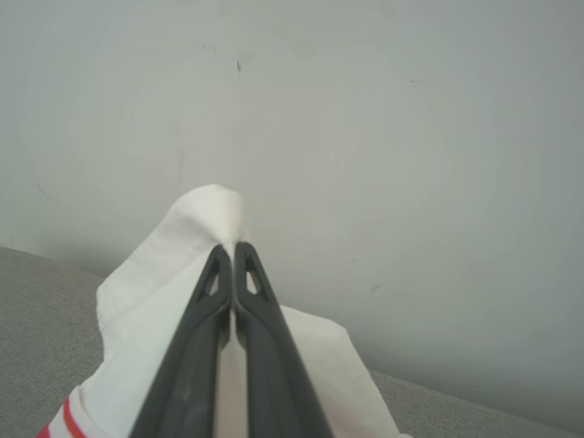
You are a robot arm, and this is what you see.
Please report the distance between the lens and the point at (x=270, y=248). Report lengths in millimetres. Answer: roughly 361 mm
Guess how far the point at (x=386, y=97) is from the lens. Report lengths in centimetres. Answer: roughly 27.0 cm
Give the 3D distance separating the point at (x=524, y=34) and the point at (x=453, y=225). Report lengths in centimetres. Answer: roughly 15.7 cm
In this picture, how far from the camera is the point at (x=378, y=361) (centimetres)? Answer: roughly 42.2 cm
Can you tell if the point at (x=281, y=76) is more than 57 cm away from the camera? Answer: no
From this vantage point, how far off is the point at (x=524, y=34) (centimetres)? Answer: roughly 23.9 cm
